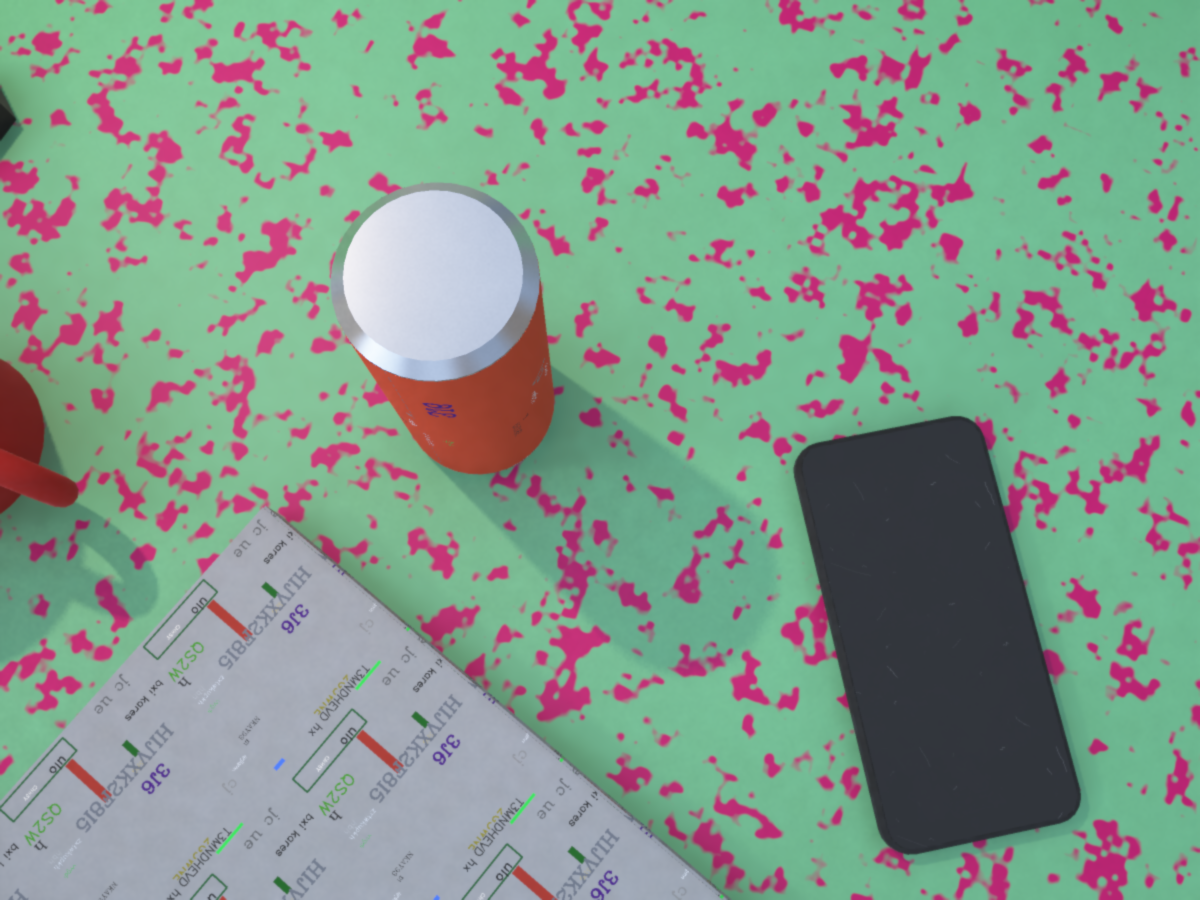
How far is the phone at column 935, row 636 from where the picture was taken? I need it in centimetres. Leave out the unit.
41.0
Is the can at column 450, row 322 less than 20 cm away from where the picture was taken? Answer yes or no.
No
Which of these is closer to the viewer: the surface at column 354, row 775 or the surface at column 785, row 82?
surface at column 354, row 775
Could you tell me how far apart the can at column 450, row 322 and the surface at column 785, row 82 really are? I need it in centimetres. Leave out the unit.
22.2
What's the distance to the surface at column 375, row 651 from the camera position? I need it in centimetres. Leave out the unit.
39.6
